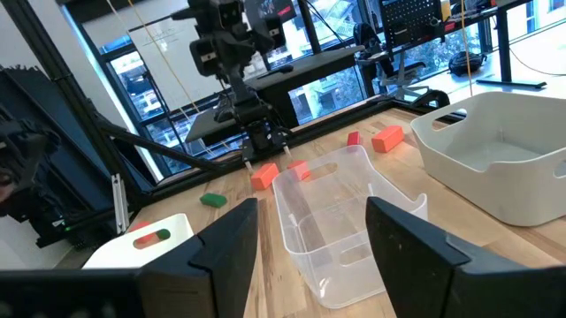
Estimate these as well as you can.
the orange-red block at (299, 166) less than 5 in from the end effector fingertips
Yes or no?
No
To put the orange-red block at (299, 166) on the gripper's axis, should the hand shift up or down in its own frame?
Down
